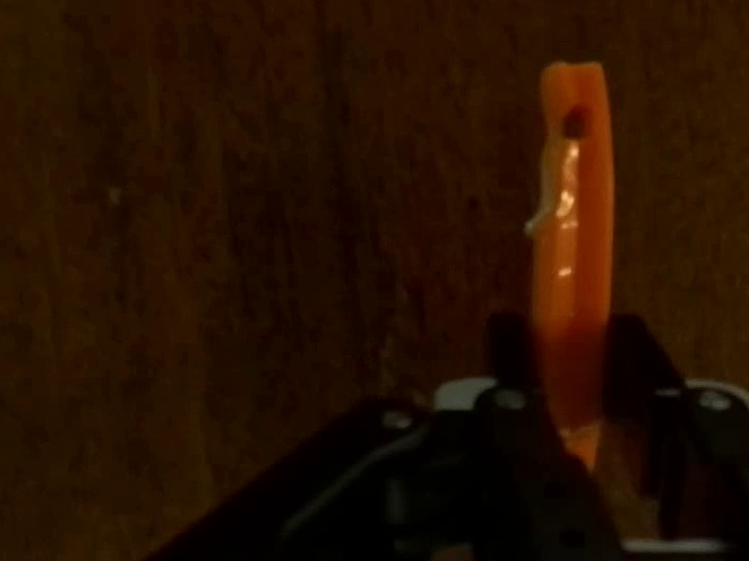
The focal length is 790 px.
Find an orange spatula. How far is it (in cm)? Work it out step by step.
Position in the image: (571, 240)
Opposite edges: (532, 265), (613, 267)
Span in the image = √((613 - 532)² + (267 - 265)²) = 81 px
Actual span ≈ 1.6 cm
Distance from the camera = focal length × actual span / span in the image = 790 × 1.6 / 81 = 15.6 cm
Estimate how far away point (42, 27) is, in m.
0.172
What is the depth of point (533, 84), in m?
0.185
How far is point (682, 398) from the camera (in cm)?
13.0
